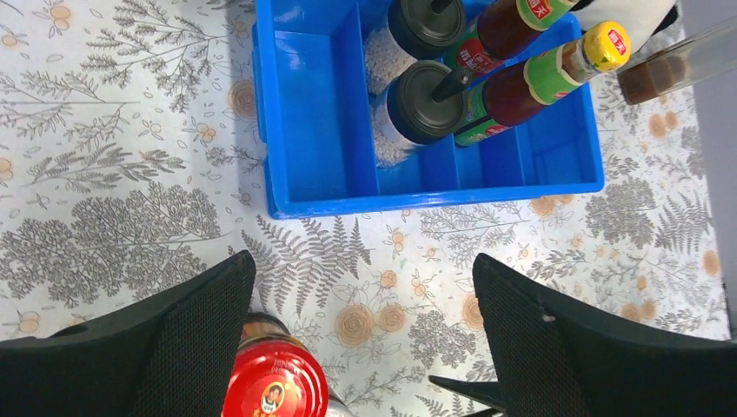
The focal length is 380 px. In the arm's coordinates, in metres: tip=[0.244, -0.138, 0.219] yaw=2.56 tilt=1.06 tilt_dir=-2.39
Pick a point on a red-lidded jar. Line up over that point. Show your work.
Red-lidded jar: at (277, 387)
Spot straight below the gripper: (280, 261)
Error right in the image ≈ -0.021 m
Error up in the image ≈ -0.069 m
Image right, in the arm's axes = (cos(yaw), sin(yaw)) = (cos(2.56), sin(2.56)) = (-0.836, 0.549)
Image up, in the arm's axes = (-sin(yaw), cos(yaw)) = (-0.549, -0.836)
Move = error right × image right + error up × image up = -0.021 × (-0.836, 0.549) + (-0.069) × (-0.549, -0.836) = (0.055, 0.046) m
Target = tip + move = (0.244, -0.138) + (0.055, 0.046) = (0.299, -0.092) m
Distance to move = √(0.055² + 0.046²) = 0.072 m
Lined up before moving (within 0.02 m)? 0.072 ≥ 0.02, so no
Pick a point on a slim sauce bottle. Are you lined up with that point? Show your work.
Slim sauce bottle: at (533, 82)
Spot straight below the gripper: (280, 261)
Error right in the image ≈ 0.171 m
Error up in the image ≈ 0.141 m
Image right, in the arm's axes = (cos(yaw), sin(yaw)) = (cos(2.56), sin(2.56)) = (-0.836, 0.549)
Image up, in the arm's axes = (-sin(yaw), cos(yaw)) = (-0.549, -0.836)
Move = error right × image right + error up × image up = 0.171 × (-0.836, 0.549) + 0.141 × (-0.549, -0.836) = (-0.220, -0.024) m
Target = tip + move = (0.244, -0.138) + (-0.220, -0.024) = (0.024, -0.162) m
Distance to move = √((-0.220)² + (-0.024)²) = 0.221 m
Lined up (within 0.02 m)? 0.221 ≥ 0.02, so no
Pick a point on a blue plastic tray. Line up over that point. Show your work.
Blue plastic tray: at (538, 161)
Spot straight below the gripper: (280, 261)
Error right in the image ≈ 0.309 m
Error up in the image ≈ 0.125 m
Image right, in the arm's axes = (cos(yaw), sin(yaw)) = (cos(2.56), sin(2.56)) = (-0.836, 0.549)
Image up, in the arm's axes = (-sin(yaw), cos(yaw)) = (-0.549, -0.836)
Move = error right × image right + error up × image up = 0.309 × (-0.836, 0.549) + 0.125 × (-0.549, -0.836) = (-0.327, 0.065) m
Target = tip + move = (0.244, -0.138) + (-0.327, 0.065) = (-0.083, -0.073) m
Distance to move = √((-0.327)² + 0.065²) = 0.333 m
Lined up before moving (within 0.02 m)? 0.333 ≥ 0.02, so no
